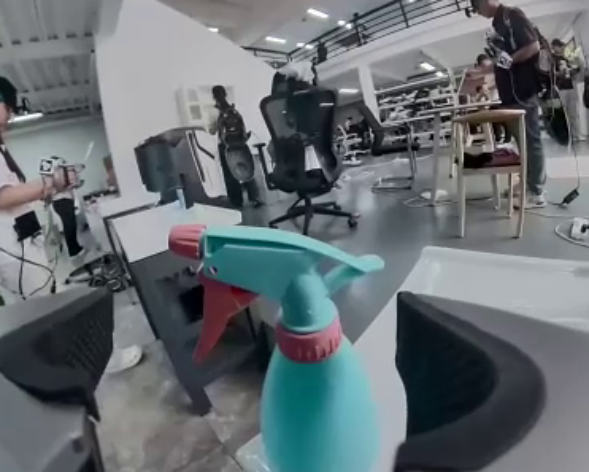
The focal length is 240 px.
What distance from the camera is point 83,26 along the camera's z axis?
4.704 feet

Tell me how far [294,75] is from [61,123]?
17.625 ft

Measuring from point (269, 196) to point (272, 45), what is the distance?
768.6 cm

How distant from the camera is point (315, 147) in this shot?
155.8 centimetres

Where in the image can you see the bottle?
(315, 410)

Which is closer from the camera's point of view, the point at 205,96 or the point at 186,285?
the point at 186,285

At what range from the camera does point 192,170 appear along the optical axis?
232.0 cm

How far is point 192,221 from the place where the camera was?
925 mm

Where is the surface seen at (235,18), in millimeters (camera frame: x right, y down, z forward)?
(-1674, -7032, 5626)

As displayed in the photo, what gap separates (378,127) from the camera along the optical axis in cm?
251.9

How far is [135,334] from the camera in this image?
142.4cm

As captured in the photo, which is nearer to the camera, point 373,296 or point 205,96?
point 373,296

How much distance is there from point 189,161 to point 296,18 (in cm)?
737.4

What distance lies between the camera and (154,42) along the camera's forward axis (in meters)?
2.331

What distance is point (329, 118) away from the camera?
4.901 feet

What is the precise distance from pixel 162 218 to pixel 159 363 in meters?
0.853

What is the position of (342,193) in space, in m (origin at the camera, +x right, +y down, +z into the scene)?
(0.586, -0.505, 2.923)

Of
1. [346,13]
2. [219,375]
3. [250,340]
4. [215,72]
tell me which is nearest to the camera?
[219,375]
